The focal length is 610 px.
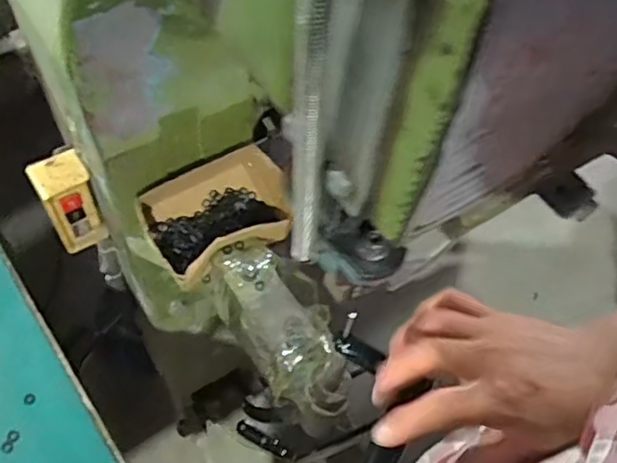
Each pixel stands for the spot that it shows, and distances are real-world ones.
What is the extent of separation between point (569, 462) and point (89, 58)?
0.420m

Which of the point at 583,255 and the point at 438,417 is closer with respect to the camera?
the point at 438,417

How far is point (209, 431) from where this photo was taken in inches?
47.50

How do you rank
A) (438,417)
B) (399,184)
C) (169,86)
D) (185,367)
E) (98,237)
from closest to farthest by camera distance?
(399,184) < (438,417) < (169,86) < (98,237) < (185,367)

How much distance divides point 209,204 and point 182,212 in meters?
0.028

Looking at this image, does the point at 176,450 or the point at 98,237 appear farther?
the point at 176,450

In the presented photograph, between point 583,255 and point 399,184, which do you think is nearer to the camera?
point 399,184

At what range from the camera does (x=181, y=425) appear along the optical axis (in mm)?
1162

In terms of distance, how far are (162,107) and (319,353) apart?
255 millimetres

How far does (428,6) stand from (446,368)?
24.1 centimetres

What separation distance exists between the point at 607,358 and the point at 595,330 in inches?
0.82

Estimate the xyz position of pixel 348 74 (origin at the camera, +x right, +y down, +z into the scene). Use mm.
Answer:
(12, -47, 181)

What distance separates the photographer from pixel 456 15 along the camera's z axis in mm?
141

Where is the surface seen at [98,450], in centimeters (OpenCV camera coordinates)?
(-18.5, 19.3, 53.8)

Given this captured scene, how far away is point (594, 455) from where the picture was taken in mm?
239

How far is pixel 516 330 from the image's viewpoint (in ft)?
1.186

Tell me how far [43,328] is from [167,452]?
72.6 centimetres

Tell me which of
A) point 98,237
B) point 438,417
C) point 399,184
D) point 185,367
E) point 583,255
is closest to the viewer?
point 399,184

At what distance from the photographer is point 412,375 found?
352 millimetres

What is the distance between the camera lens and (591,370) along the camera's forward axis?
0.350 metres

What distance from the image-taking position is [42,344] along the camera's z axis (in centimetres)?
59.0

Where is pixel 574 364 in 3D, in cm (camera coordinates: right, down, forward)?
(15.4, 7.7, 35.3)

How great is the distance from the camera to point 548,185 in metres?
0.288
